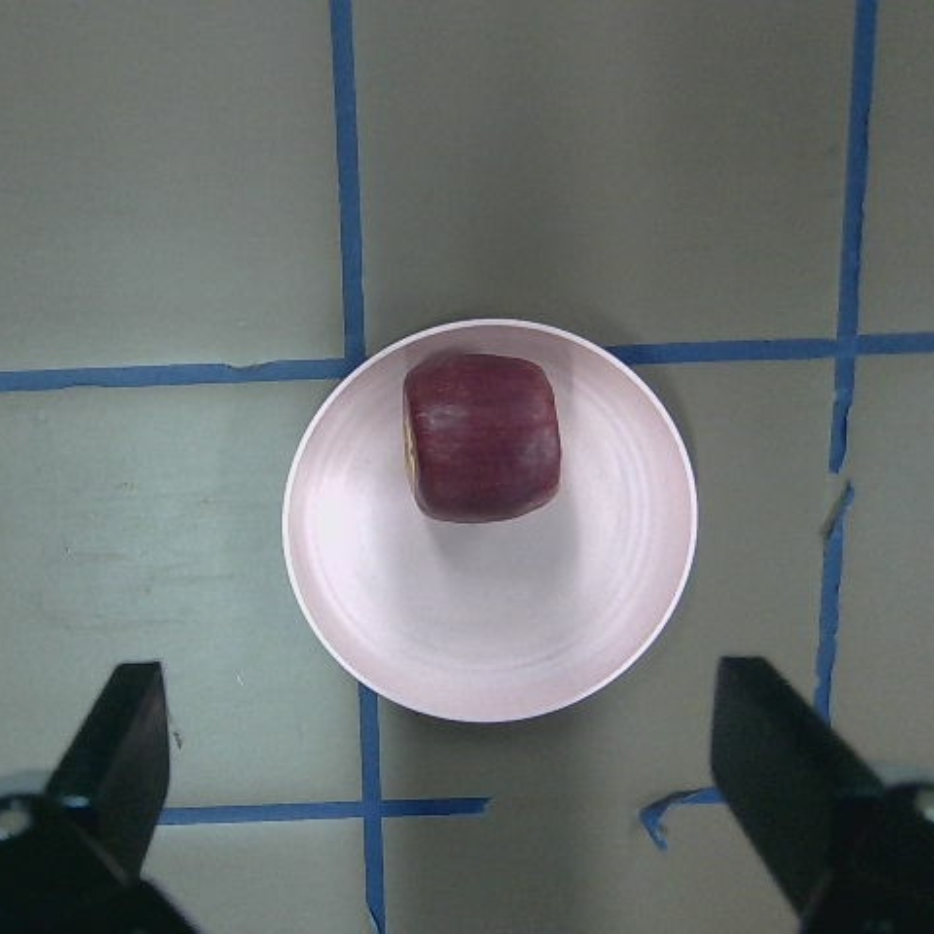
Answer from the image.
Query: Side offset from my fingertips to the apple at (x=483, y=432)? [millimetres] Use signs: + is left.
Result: -30
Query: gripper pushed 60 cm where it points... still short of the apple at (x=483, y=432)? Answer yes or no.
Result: no
